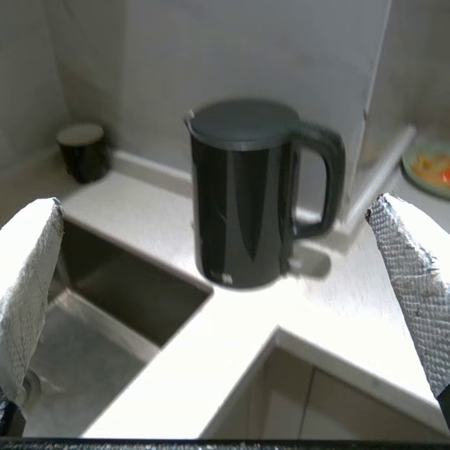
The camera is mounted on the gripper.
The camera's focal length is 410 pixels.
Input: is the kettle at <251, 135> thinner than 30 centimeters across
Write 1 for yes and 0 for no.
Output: 1
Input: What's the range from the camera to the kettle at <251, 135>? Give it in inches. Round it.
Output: Around 17 inches.
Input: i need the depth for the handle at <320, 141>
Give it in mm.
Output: Around 416 millimeters.
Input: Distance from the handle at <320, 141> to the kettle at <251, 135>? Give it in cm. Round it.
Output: Around 7 centimeters.
